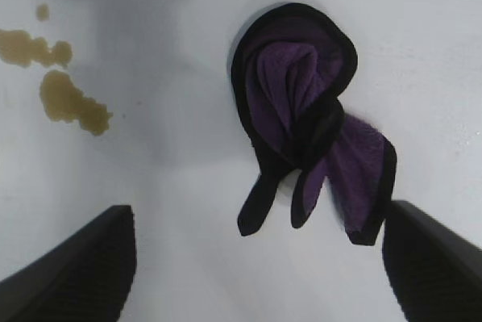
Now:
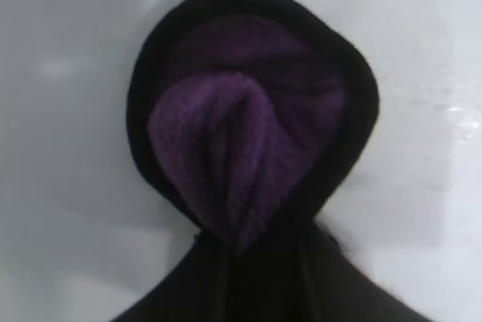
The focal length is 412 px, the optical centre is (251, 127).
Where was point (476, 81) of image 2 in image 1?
[389, 45]
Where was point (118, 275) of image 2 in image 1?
[187, 157]
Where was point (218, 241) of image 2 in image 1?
on the gripper
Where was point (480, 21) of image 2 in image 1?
[391, 12]
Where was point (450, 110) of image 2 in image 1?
[375, 61]
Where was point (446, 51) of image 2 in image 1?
[372, 29]
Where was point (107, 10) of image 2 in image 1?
[191, 7]
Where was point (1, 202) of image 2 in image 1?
[126, 113]
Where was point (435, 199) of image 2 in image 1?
[367, 113]
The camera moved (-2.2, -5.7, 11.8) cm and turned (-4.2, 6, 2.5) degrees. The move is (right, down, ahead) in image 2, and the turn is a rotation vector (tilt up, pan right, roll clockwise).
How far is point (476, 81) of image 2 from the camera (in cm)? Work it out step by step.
In image 1: (389, 45)
Lens distortion: small
Without the rotation = (389, 45) rotated by (4.2, -6, -2.5) degrees = (340, 11)
Disparity in x = 340 − 476 = -136 px
Pixels from centre = 340 − 251 = 89 px
Depth = (focal length × move right − pixels from centre × move ahead) ÷ disparity = (412 × (-2.2) − 89 × 11.8) ÷ (-136) = (-906.4 − 1050.2) ÷ (-136) = -1956.6 ÷ (-136) = 14.4 cm
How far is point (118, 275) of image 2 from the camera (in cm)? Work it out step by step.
In image 1: (187, 157)
Lens distortion: small
Without the rotation = (187, 157) rotated by (4.2, -6, -2.5) degrees = (143, 131)
Disparity in y = 131 − 275 = -144 px
Pixels from centre = 131 − 127 = 4 px
Depth = (focal length × move down − pixels from centre × move ahead) ÷ disparity = (412 × (-5.7) − 4 × 11.8) ÷ (-144) = (-2348.4 − 47.2) ÷ (-144) = -2395.6 ÷ (-144) = 16.6 cm
